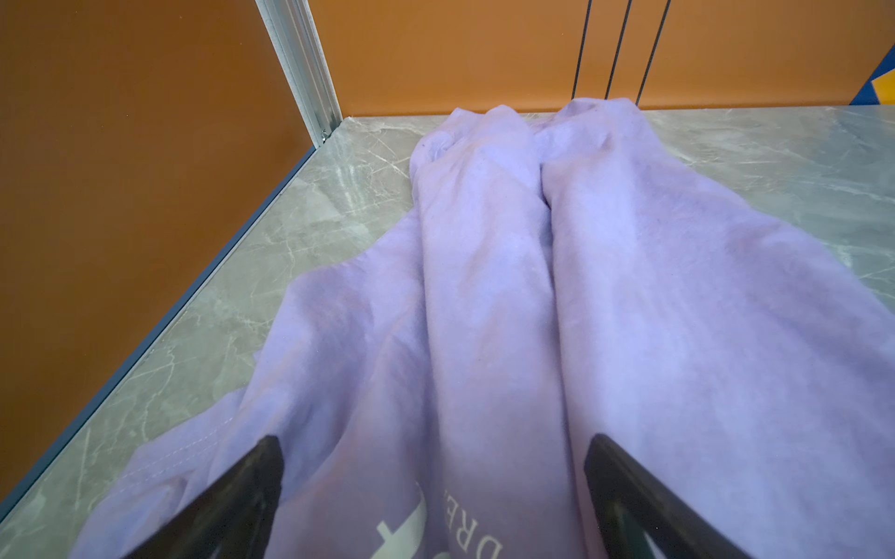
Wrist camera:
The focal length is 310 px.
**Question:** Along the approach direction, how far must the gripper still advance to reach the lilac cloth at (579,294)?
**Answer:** 6.4 centimeters

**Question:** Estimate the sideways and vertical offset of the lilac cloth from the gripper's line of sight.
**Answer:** 6.7 centimeters right, then 1.5 centimeters up

